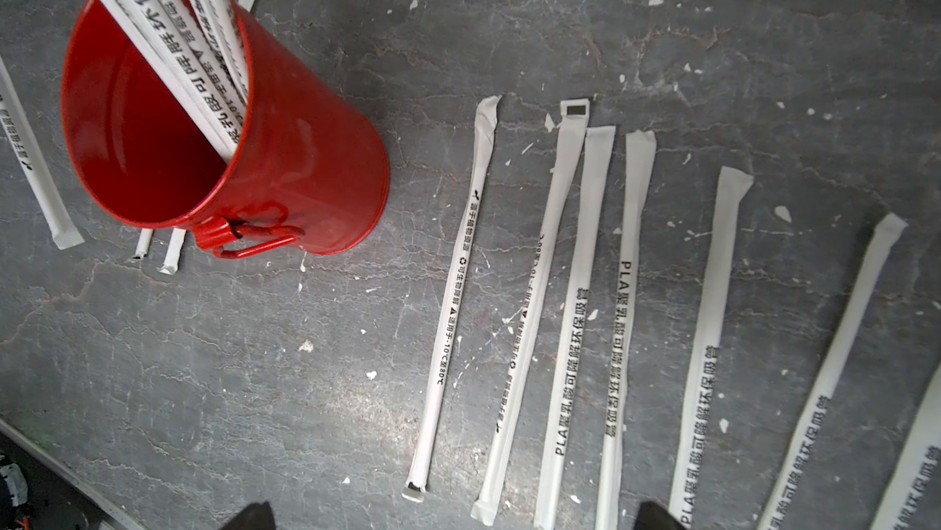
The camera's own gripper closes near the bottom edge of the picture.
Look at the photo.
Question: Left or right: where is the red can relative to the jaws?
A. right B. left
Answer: B. left

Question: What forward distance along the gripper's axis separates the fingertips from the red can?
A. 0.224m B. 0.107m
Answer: B. 0.107m

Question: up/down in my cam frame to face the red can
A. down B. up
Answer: B. up

